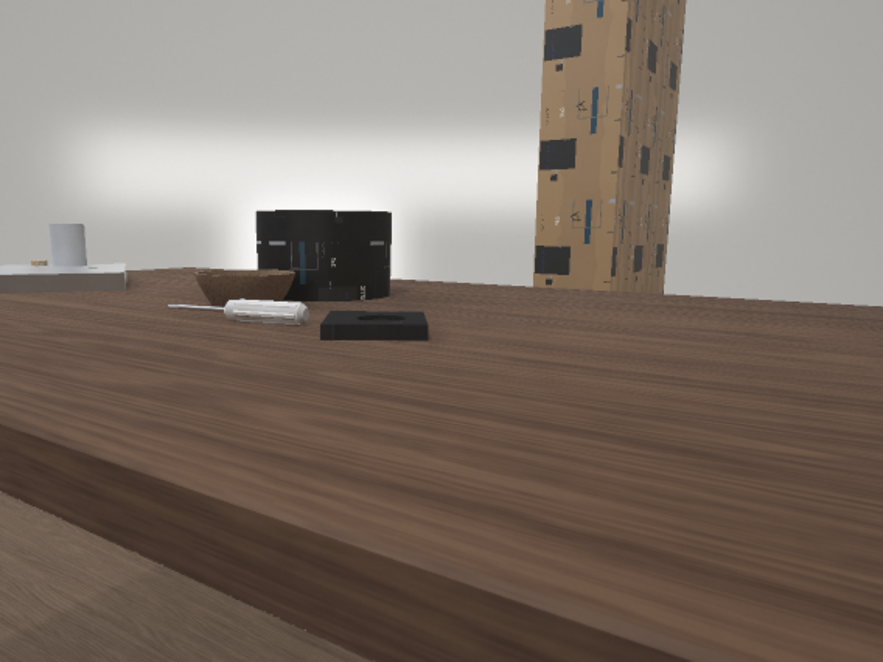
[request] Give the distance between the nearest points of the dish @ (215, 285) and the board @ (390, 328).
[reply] Roughly 3.6 inches
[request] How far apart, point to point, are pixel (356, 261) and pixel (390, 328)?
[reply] Roughly 8.9 inches
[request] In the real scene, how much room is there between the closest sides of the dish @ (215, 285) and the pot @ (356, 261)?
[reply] Roughly 0.6 inches
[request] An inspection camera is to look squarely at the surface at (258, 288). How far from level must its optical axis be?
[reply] Roughly 25°
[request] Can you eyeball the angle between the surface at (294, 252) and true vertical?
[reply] Roughly 1°
